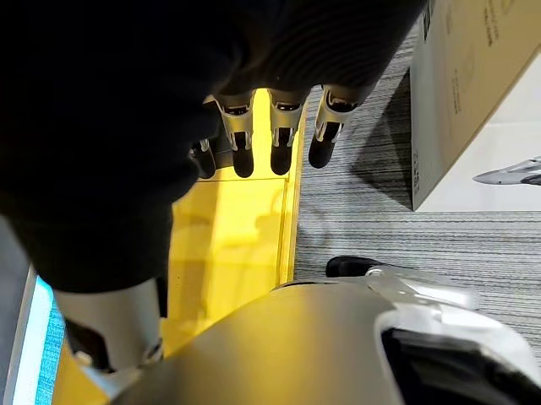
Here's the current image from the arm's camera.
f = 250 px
### Distance between the surface at <275, 115> and the surface at <471, 121> please
A rough figure will do.
about 9 in

### From this vantage point, how far off is the surface at <471, 121>? A rough figure will do.
about 10 in

### What's the 3D distance the surface at <481, 385> to the surface at <454, 35>? A rough figure will do.
about 15 in

### What distance is the surface at <454, 35> from the camera at? A rough figure will do.
about 12 in

